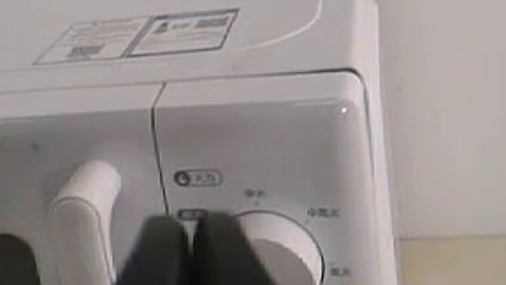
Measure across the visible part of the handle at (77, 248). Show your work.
Real span ≈ 2.1 cm
Opposite edges: (54, 247), (110, 250)
Span in the image = √((110 − 54)² + (250 − 247)²) = 56 px
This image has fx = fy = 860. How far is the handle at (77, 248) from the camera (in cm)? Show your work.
Distance from the camera = focal length × real span / span in the image = 860 × 2.1 / 56 = 32.2 cm
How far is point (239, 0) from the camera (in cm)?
45.8
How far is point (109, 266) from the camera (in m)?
0.33
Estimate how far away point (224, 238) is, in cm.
10.7
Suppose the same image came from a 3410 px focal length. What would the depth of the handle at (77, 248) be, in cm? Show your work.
Distance from the camera = focal length × real span / span in the image = 3410 × 2.1 / 56 = 127.9 cm
